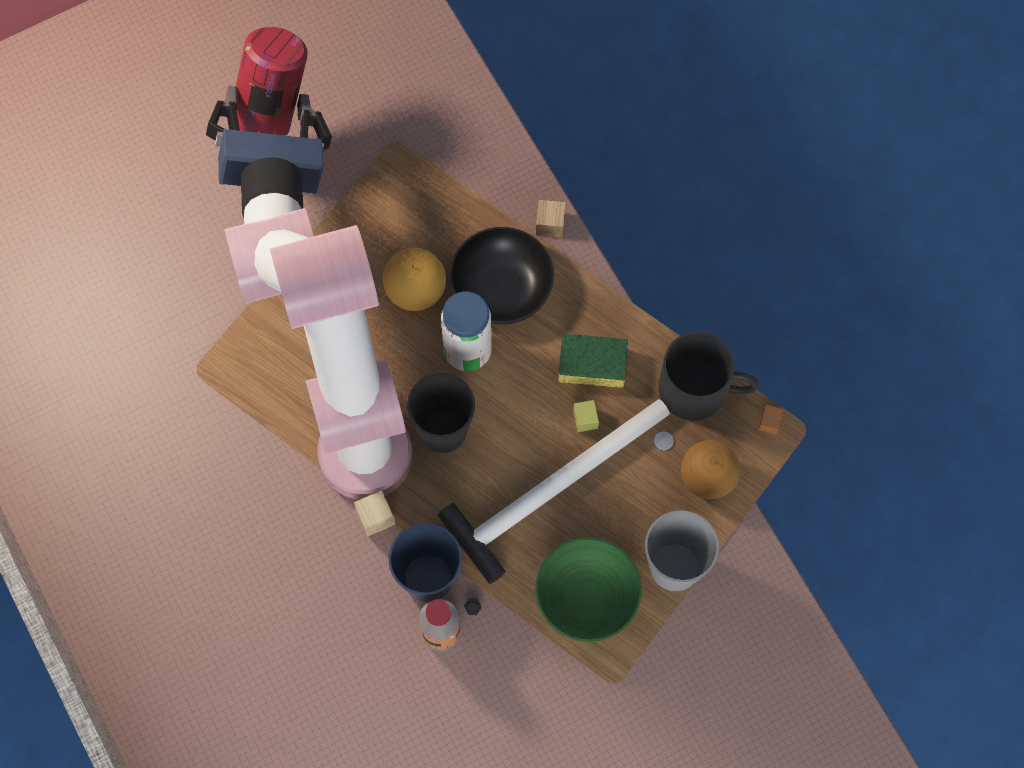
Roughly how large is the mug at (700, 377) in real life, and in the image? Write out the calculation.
Physical size ≈ 10.9 cm
Edges: (667, 407), (730, 351)
Apparent size = sqrt((730 - 667)^2 + (407 - 351)^2) = 84 px
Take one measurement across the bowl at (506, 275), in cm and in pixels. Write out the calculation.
Physical size ≈ 13.3 cm
Edges: (465, 241), (542, 304)
Apparent size = sqrt((542 - 465)^2 + (304 - 241)^2) = 99 px
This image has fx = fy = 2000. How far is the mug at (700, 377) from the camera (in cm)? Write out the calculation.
Distance from the camera = focal length * physical size / apparent size = 2000 * 10.9 / 84 = 259.5 cm
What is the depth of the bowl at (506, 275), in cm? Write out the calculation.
Distance from the camera = focal length * physical size / apparent size = 2000 * 13.3 / 99 = 268.7 cm
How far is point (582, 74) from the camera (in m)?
3.68
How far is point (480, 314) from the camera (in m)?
2.51
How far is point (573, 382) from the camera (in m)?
2.62
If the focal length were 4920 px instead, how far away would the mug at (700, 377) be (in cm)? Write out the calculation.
Distance from the camera = focal length * physical size / apparent size = 4920 * 10.9 / 84 = 638.4 cm
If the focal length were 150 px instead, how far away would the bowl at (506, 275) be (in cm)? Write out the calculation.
Distance from the camera = focal length * physical size / apparent size = 150 * 13.3 / 99 = 20.2 cm
